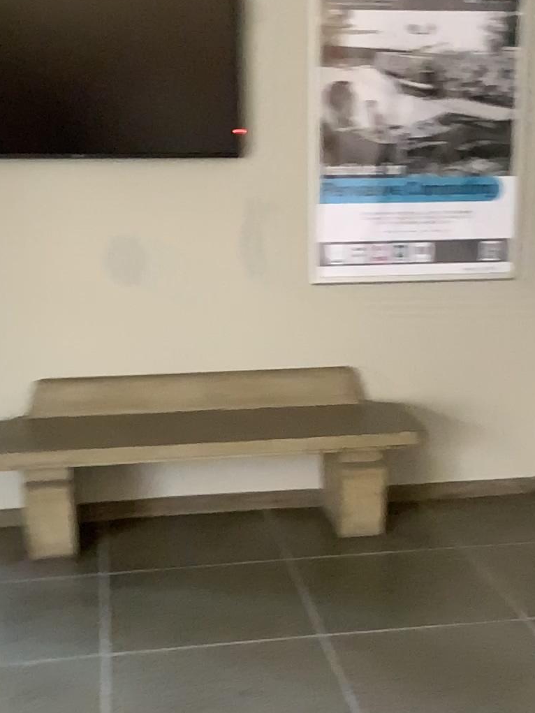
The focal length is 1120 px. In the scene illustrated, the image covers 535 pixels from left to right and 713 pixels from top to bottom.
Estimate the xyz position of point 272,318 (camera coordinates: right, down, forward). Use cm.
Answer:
(2, -16, 468)

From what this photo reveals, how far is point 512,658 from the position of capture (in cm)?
332

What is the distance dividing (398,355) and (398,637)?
159 cm

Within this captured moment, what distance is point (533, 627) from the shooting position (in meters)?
3.54

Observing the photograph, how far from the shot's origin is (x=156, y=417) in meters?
4.28

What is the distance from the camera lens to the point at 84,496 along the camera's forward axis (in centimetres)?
458

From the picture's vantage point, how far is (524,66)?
4.61 meters

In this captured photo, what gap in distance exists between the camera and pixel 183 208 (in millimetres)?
4547

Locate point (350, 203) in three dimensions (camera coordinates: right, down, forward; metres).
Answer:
(0.34, -0.63, 4.63)

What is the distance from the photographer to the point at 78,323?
15.0ft

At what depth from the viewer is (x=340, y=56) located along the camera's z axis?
4505 mm

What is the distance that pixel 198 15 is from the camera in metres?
4.37

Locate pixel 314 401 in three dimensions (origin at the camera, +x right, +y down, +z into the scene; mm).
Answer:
(188, 184, 4459)
